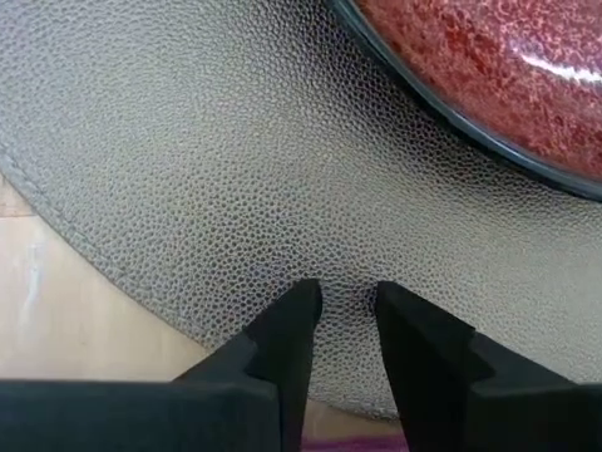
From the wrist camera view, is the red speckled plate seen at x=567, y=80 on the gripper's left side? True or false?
False

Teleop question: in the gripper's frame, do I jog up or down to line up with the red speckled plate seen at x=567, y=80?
To aim directly at the red speckled plate seen at x=567, y=80, the end effector must shift, in its own frame, up.

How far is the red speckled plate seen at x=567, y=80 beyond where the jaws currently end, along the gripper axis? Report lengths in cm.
Along the tool axis, the red speckled plate seen at x=567, y=80 sits beyond the tool tip by 1.9 centimetres.

